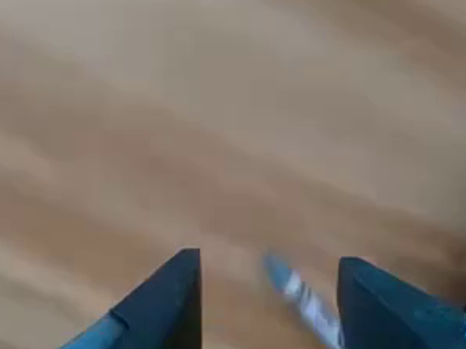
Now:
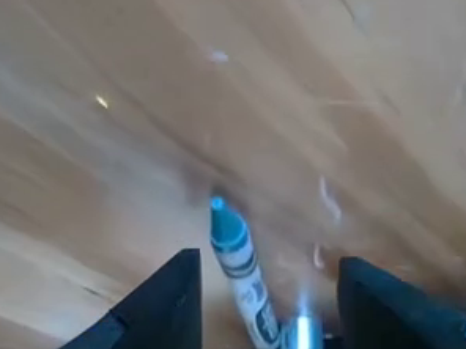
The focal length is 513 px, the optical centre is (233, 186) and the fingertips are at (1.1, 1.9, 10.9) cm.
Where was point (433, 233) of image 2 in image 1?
[435, 246]
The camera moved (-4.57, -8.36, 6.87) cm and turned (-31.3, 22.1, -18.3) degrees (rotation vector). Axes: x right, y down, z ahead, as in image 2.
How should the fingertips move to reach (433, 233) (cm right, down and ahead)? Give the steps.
Match in image 1: (435, 246)
Lens distortion: small
Corrected for the turn = (435, 246) rotated by (31.3, -22.1, 18.3) degrees = (250, -11)
Parallax in y = -11 - 233 = -244 px
Pixels from centre = -11 - 186 = -197 px
Depth = (focal length × move down - pixels from centre × move ahead) / parallax = (513 × (-8.36) - (-197) × 6.87) / (-244) = (-4288.68 - (-1353.39)) / (-244) = -2935.29 / (-244) = 12.0 cm
Right of the camera = (x - centre x) × depth / focal length = (433 - 233) × 12.0 / 513 = 4.7 cm
Down from the camera = (y - centre y) × depth / focal length = (233 - 186) × 12.0 / 513 = 1.1 cm
Offset = (right, down, depth) - fingertips = (4.7, 1.1, 12.0) - (1.1, 1.9, 10.9) = (3.6, -0.8, 1.1) cm
Between the fingers? maybe
